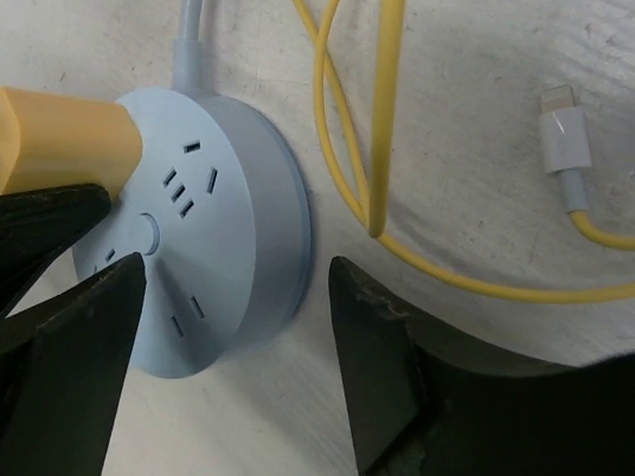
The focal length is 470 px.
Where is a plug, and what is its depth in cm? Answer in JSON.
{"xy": [55, 145], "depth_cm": 13.4}
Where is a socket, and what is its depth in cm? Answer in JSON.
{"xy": [220, 245], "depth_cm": 13.8}
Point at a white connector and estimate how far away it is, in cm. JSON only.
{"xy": [564, 145], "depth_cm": 10.6}
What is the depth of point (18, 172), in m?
0.132
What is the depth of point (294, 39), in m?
0.149
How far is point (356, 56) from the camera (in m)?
0.137
